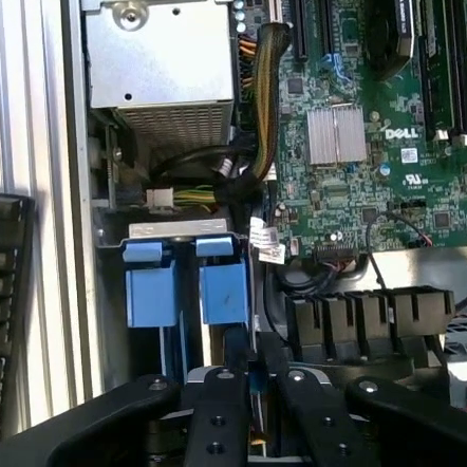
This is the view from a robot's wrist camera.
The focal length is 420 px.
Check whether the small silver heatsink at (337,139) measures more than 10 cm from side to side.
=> no
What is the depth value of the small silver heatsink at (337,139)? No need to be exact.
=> about 0.32 m
